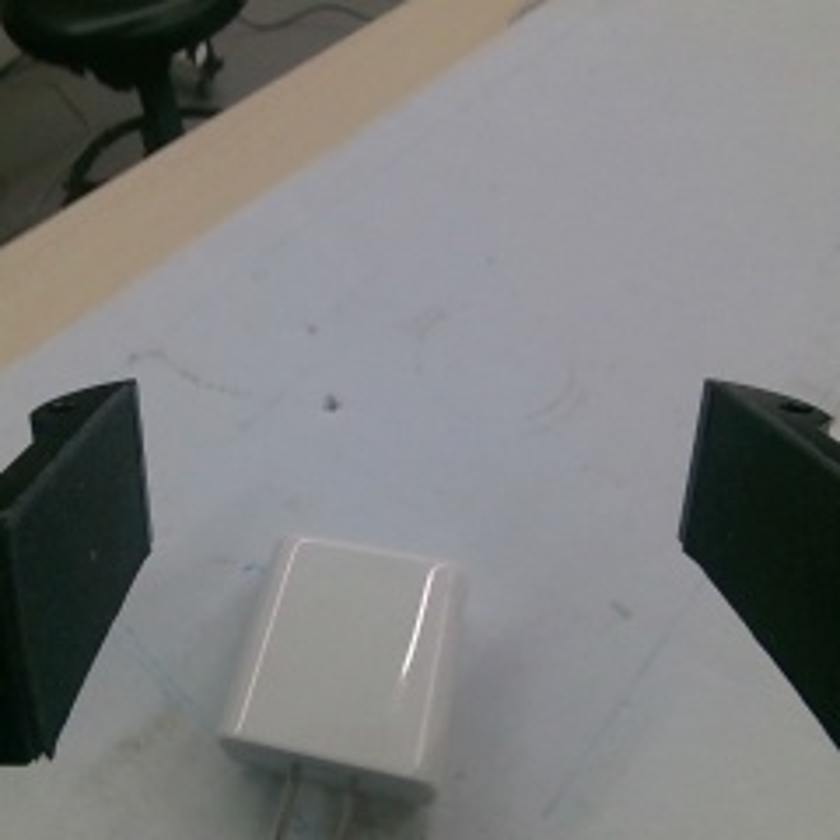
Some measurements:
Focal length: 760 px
Locate the adapter and estimate the distance from the camera (inches).
=> (344, 687), 6in
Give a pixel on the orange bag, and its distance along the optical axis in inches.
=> Orange bag not found.
